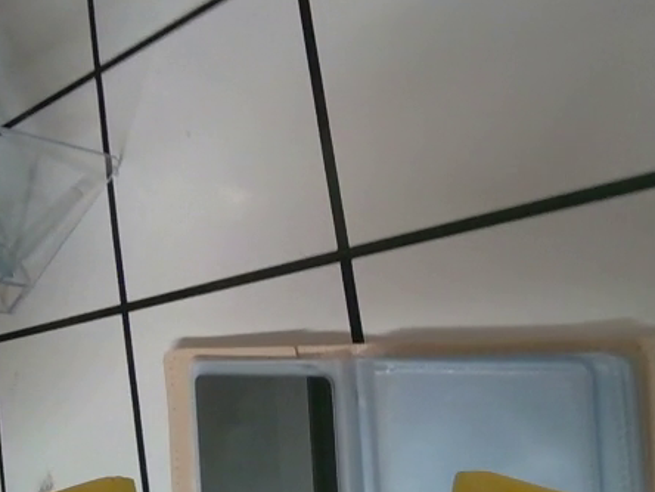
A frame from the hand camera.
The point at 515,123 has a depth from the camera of 15.7 cm.
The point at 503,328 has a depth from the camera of 15.3 cm.
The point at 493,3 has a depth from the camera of 16.2 cm.
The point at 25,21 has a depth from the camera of 27.0 cm.
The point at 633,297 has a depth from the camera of 14.0 cm.
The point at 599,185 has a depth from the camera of 14.6 cm.
